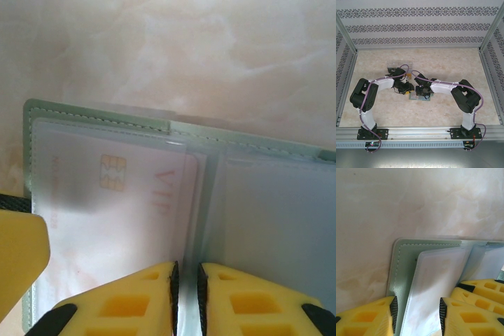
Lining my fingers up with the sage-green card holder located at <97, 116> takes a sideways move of 32 mm to the left.
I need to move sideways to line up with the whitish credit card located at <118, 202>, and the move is 24 mm to the left.
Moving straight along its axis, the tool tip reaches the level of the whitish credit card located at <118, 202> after 9 mm.
